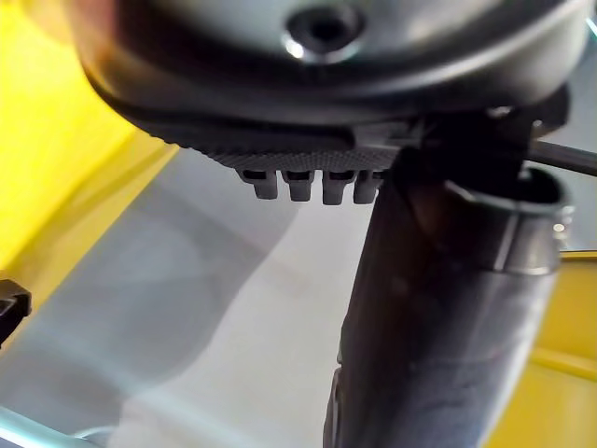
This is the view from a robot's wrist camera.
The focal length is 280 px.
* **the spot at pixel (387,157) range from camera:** 6.2 cm
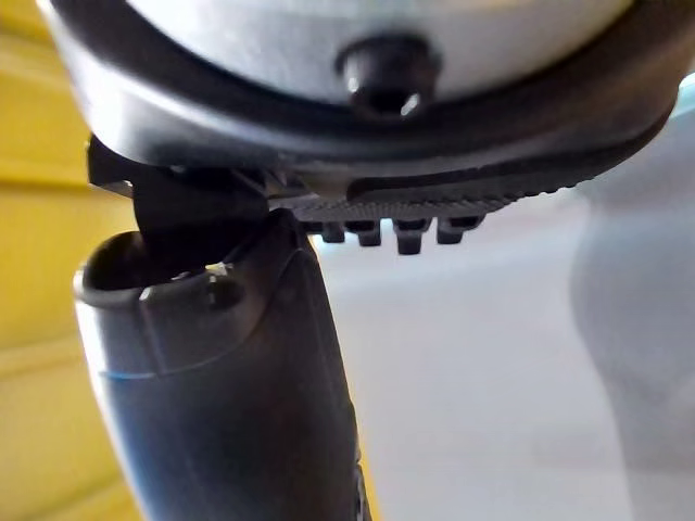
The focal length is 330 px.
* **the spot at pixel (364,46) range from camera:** 4.8 cm
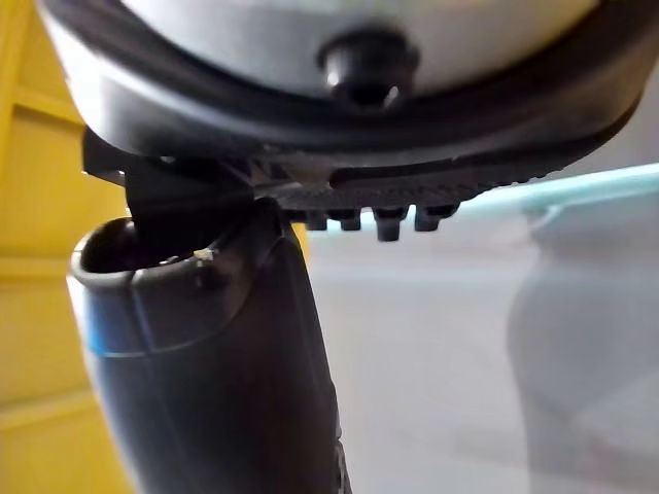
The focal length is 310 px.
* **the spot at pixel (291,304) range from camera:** 7.2 cm
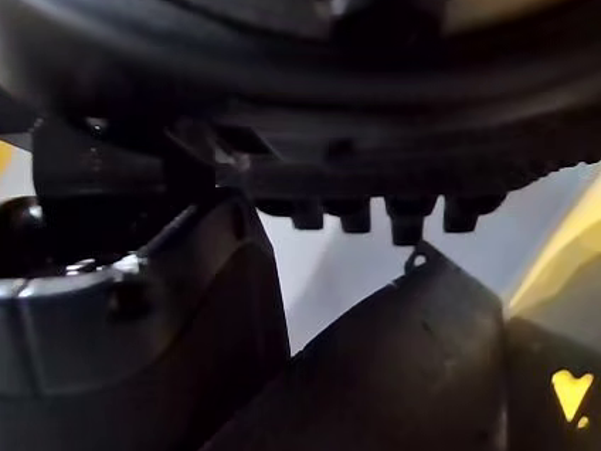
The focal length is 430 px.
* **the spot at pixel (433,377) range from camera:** 7.1 cm
